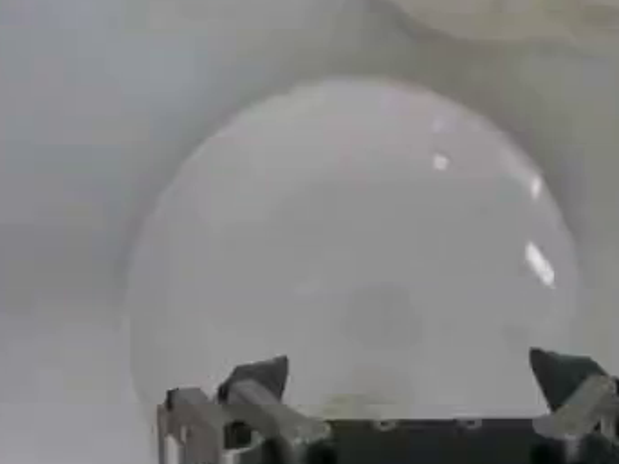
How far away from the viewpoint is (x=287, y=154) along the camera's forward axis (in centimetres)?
39.3

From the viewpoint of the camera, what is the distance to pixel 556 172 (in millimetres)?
436

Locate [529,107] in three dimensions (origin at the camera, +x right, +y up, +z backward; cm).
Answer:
(16.9, 9.6, -43.4)

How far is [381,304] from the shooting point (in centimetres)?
40.9

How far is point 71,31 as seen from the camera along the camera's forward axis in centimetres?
38.9

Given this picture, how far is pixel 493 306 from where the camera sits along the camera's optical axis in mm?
417

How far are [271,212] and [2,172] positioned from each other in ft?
0.54

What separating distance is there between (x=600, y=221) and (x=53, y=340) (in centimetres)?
39.6

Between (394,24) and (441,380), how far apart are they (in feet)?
0.84

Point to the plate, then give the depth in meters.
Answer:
[347,192], 0.406 meters

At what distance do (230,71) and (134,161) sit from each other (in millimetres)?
86

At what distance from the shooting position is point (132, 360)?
0.37m

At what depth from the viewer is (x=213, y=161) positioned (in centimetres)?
37.9

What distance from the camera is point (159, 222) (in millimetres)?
374

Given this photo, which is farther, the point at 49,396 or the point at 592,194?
the point at 592,194

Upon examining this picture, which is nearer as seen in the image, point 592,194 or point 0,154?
point 0,154

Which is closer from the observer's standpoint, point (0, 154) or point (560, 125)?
point (0, 154)

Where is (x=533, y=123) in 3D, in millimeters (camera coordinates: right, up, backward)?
(172, 83, -434)
